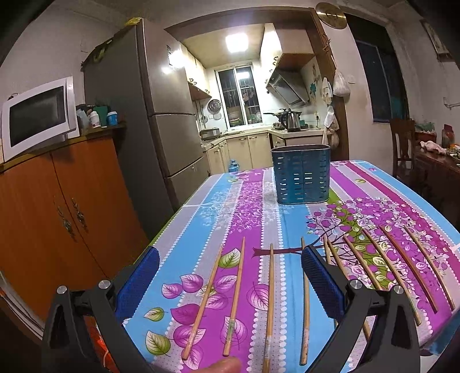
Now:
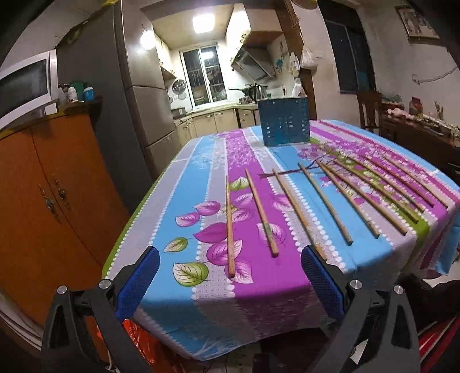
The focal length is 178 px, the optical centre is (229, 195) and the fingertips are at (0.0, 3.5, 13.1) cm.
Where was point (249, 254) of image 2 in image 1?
[205, 345]
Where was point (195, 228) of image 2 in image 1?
[174, 303]
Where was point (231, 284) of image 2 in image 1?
[181, 365]
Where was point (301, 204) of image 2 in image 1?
[279, 303]
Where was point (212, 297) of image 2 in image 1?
[165, 368]
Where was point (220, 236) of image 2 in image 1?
[190, 319]
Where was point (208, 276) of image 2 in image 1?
[169, 352]
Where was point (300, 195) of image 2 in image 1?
[283, 290]
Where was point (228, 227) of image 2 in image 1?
[199, 312]
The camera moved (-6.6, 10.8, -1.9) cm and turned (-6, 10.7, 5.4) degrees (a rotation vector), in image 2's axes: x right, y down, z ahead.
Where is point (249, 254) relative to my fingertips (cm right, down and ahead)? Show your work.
Same point in image 1: (205, 345)
Lens distortion: too large to triangulate
Estimated depth ~ 19.2 cm
Right of the camera ~ 2.3 cm
Down from the camera ~ 6.6 cm
From the fingertips = (right, down, depth) - fingertips = (2.3, 6.6, 19.2) - (0.0, 3.5, 13.1) = (2.3, 3.1, 6.1) cm
Is that point where the fingertips would close? no
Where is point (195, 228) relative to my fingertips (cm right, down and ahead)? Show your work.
Same point in image 1: (174, 303)
Lens distortion: too large to triangulate
Estimated depth ~ 24.9 cm
Right of the camera ~ -4.9 cm
Down from the camera ~ 4.8 cm
From the fingertips = (right, down, depth) - fingertips = (-4.9, 4.8, 24.9) - (0.0, 3.5, 13.1) = (-4.9, 1.3, 11.8) cm
Is that point where the fingertips would close? no
